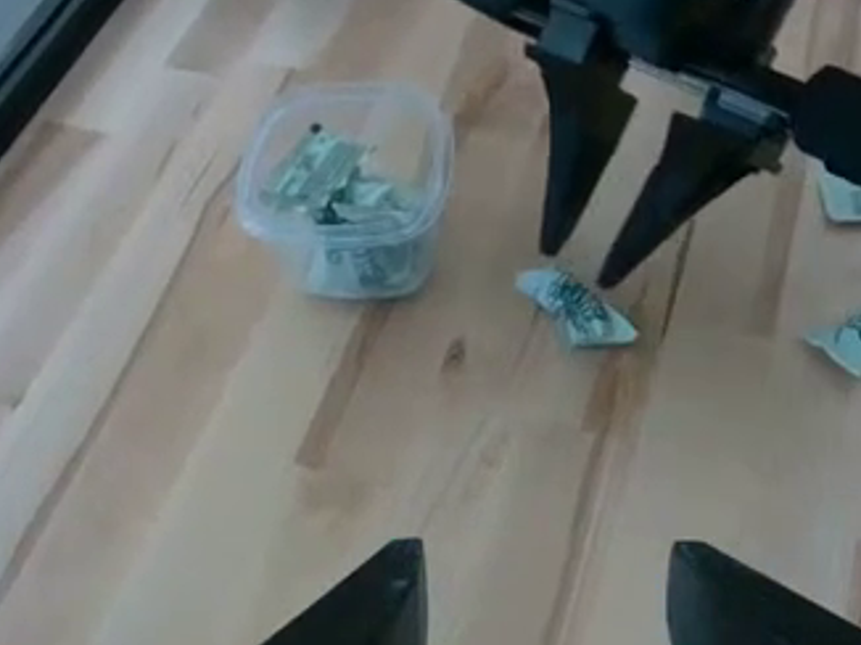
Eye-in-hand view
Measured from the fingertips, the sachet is 10.6 in away.
